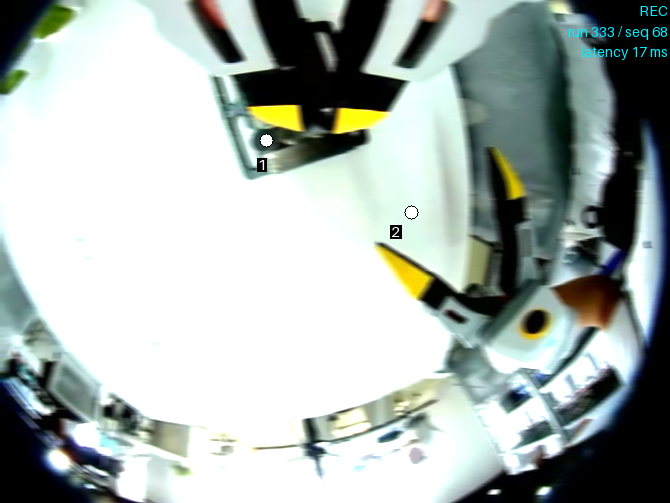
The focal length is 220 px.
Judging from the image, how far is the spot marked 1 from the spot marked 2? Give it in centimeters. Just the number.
20.6
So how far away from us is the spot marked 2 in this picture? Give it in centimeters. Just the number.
27.8
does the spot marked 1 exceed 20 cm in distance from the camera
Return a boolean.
false
